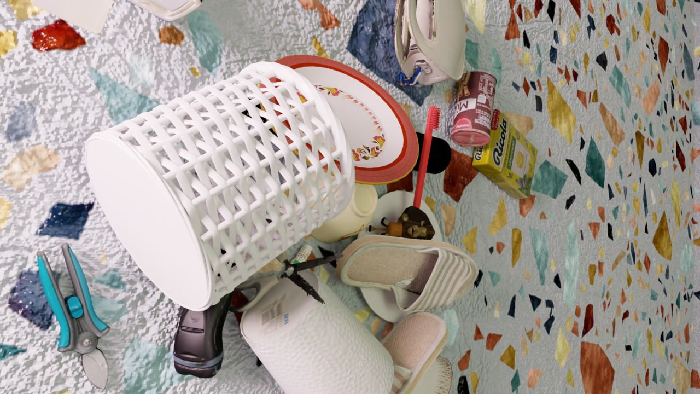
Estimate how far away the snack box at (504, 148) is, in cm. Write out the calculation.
Edges: (474, 149), (530, 192)
Physical size ≈ 14.3 cm
Size in pixels = √((530 − 474)² + (192 − 149)²) = 71 px
Focal length ≈ 500 px
Depth = focal length × physical size ÷ size in pixels = 500 × 14.3 ÷ 71 = 100.7 cm
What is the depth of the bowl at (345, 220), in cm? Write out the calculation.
Edges: (373, 185), (322, 241)
Physical size ≈ 10.4 cm
Size in pixels = √((373 − 322)² + (241 − 185)²) = 76 px
Depth = focal length × physical size ÷ size in pixels = 500 × 10.4 ÷ 76 = 68.4 cm
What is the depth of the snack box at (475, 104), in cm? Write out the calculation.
Edges: (477, 70), (469, 146)
Physical size ≈ 13.9 cm
Size in pixels = √((477 − 469)² + (146 − 70)²) = 76 px
Depth = focal length × physical size ÷ size in pixels = 500 × 13.9 ÷ 76 = 91.4 cm
